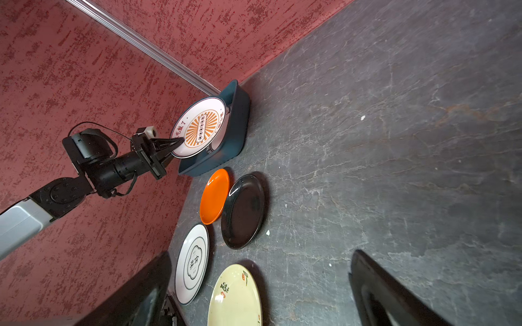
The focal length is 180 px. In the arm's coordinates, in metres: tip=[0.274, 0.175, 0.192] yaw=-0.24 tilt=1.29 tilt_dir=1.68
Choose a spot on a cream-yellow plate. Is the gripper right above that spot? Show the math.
Cream-yellow plate: pixel (234, 309)
Going straight down, the gripper lands at: (387, 285)
Offset right in the image ≈ -0.262 m
Offset up in the image ≈ -0.017 m
Image right, in the arm's axes = (cos(yaw), sin(yaw)) = (cos(-0.24), sin(-0.24)) = (0.971, -0.238)
Image up, in the arm's axes = (-sin(yaw), cos(yaw)) = (0.238, 0.971)
Move = offset right × image right + offset up × image up = -0.262 × (0.971, -0.238) + (-0.017) × (0.238, 0.971) = (-0.258, 0.046) m
New position = tip + move = (0.274, 0.175) + (-0.258, 0.046) = (0.016, 0.221) m
Distance to move = √((-0.258)² + 0.046²) = 0.262 m
Lined up (within 0.02 m)? 0.262 ≥ 0.02, so no
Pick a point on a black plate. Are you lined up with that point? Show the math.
Black plate: pixel (243, 208)
Going straight down, the gripper lands at: (387, 285)
Offset right in the image ≈ -0.235 m
Offset up in the image ≈ 0.153 m
Image right, in the arm's axes = (cos(yaw), sin(yaw)) = (cos(-0.24), sin(-0.24)) = (0.971, -0.238)
Image up, in the arm's axes = (-sin(yaw), cos(yaw)) = (0.238, 0.971)
Move = offset right × image right + offset up × image up = -0.235 × (0.971, -0.238) + 0.153 × (0.238, 0.971) = (-0.192, 0.204) m
New position = tip + move = (0.274, 0.175) + (-0.192, 0.204) = (0.082, 0.379) m
Distance to move = √((-0.192)² + 0.204²) = 0.280 m
Lined up (within 0.02 m)? 0.280 ≥ 0.02, so no
